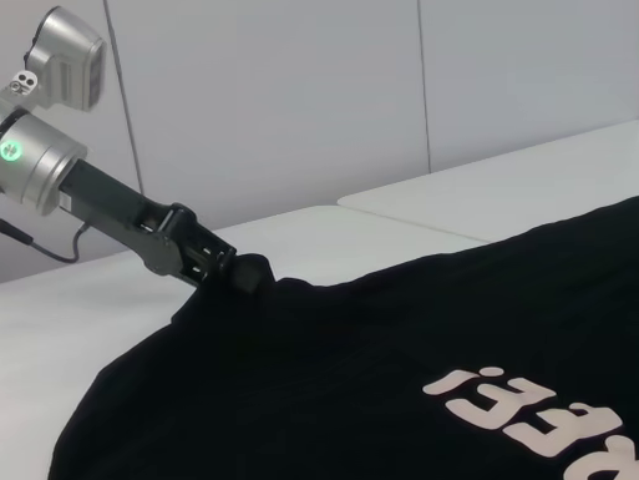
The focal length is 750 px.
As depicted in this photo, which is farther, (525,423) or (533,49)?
(533,49)

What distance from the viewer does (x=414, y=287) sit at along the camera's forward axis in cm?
57.5

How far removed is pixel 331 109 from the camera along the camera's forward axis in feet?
3.123

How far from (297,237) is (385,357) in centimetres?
32.0

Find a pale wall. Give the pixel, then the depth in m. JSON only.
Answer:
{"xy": [293, 61], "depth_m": 0.912}

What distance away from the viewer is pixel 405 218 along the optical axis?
2.610 ft

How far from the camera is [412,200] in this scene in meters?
0.874

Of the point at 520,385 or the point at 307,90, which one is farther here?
the point at 307,90

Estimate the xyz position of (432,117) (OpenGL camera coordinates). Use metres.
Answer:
(0.155, 0.167, -1.029)

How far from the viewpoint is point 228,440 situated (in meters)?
0.391

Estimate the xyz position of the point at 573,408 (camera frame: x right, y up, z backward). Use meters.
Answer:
(0.129, -0.085, -0.385)

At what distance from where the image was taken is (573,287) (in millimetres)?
545

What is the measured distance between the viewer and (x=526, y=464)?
13.48 inches

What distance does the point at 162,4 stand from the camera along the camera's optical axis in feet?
2.704

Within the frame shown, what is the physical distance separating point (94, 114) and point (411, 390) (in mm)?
533

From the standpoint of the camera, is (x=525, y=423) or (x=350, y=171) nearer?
(x=525, y=423)

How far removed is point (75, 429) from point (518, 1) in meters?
0.863

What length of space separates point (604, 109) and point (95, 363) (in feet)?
2.961
